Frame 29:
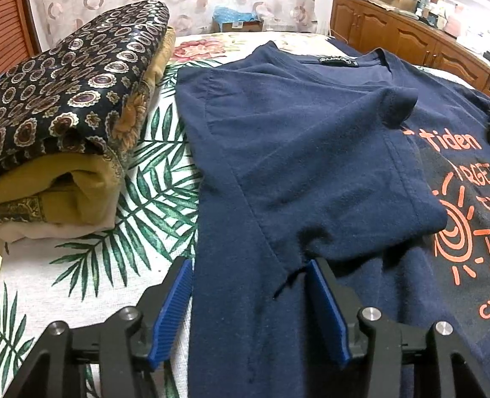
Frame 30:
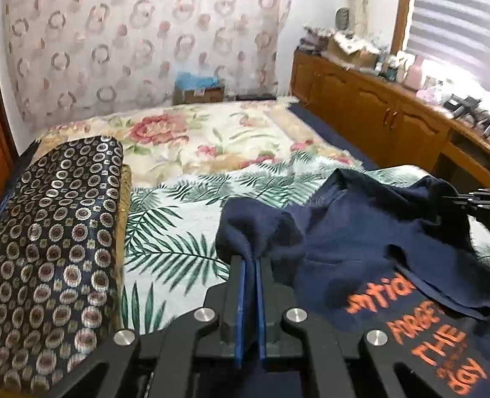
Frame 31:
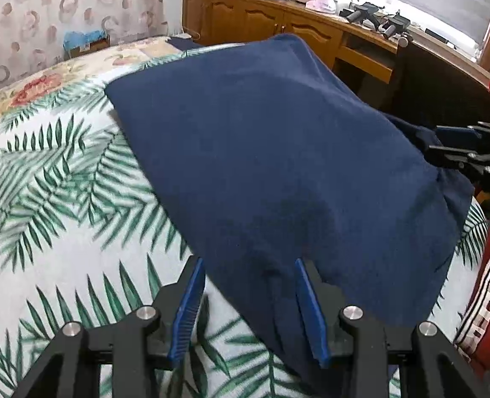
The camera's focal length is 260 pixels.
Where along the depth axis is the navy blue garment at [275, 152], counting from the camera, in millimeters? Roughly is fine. 170
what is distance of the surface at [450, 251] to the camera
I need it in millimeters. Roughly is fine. 154
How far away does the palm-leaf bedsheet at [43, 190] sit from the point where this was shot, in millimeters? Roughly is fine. 160
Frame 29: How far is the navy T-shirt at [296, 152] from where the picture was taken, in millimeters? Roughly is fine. 149
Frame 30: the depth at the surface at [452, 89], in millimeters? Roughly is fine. 1070
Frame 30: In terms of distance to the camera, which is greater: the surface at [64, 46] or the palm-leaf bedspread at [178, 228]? surface at [64, 46]
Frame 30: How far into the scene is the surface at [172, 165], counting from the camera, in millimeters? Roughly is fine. 837
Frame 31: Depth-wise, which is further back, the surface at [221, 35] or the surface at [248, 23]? surface at [221, 35]
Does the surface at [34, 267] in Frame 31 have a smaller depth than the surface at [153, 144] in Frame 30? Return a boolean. true
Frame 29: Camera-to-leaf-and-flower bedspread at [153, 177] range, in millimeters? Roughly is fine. 160
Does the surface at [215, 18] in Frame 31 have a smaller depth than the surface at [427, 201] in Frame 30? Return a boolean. false
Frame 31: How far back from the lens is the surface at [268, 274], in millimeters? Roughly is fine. 131
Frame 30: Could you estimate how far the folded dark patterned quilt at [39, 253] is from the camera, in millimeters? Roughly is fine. 157
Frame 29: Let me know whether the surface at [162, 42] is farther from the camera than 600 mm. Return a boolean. false
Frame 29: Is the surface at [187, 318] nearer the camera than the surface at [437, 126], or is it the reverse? surface at [187, 318]
